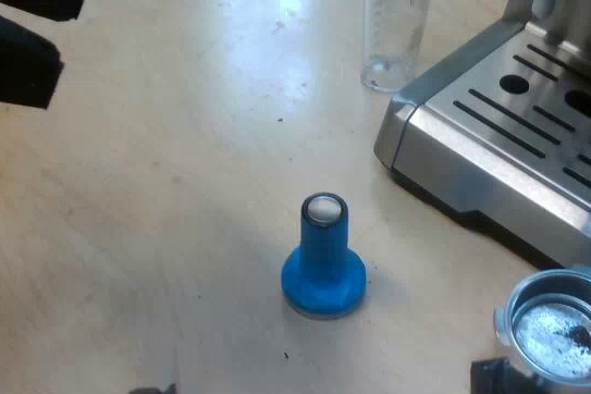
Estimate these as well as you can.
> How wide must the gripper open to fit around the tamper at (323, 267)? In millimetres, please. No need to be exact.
40 millimetres
